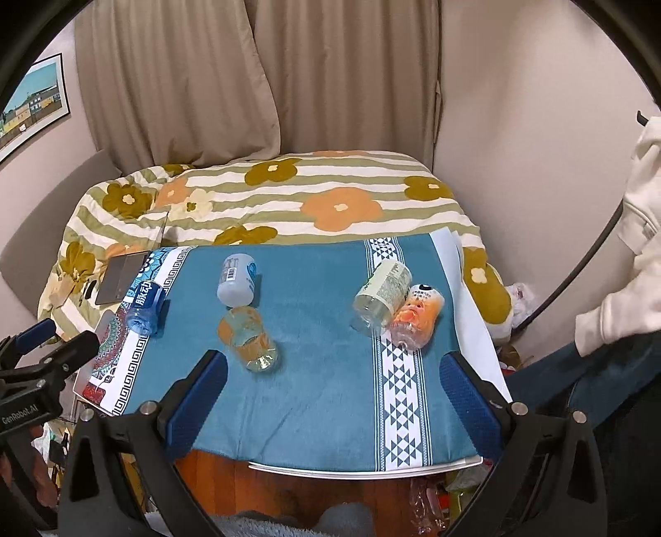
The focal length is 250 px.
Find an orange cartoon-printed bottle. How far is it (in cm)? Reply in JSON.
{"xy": [412, 327], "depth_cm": 31.4}
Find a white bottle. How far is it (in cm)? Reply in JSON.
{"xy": [239, 269], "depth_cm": 39.4}
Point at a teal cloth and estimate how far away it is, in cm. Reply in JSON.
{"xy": [313, 412], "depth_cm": 29.8}
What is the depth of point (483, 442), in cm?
6.4
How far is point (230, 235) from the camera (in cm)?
85.4
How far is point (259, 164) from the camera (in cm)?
119.3
